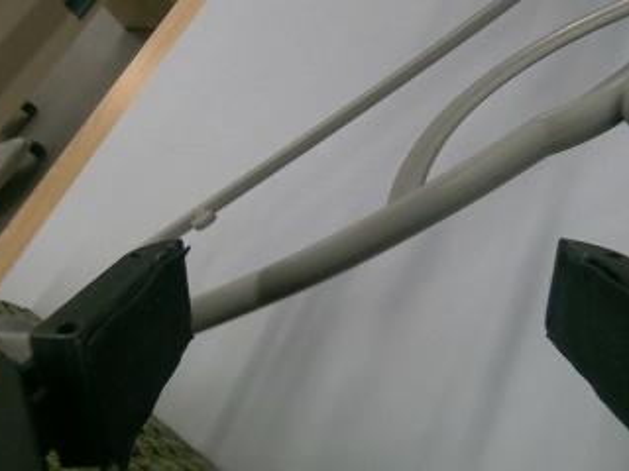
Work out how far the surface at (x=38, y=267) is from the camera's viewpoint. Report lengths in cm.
Estimated at 37.2 cm.
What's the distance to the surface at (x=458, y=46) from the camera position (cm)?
Looks like 29.5 cm.
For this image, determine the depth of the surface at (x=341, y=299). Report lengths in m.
I'd estimate 0.244 m.
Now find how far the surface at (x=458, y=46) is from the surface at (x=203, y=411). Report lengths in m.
Estimated: 0.291 m.
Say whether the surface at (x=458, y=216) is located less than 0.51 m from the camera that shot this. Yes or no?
Yes
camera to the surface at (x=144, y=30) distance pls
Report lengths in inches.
Maybe 73.4 in.
